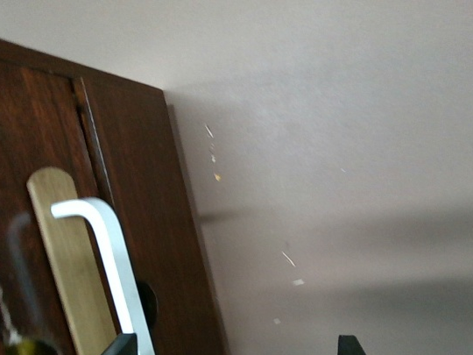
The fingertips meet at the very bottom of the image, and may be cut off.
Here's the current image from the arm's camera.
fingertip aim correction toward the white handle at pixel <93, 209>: 0.078 metres to the left and 0.063 metres up.
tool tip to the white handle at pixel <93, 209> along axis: 0.021 metres.
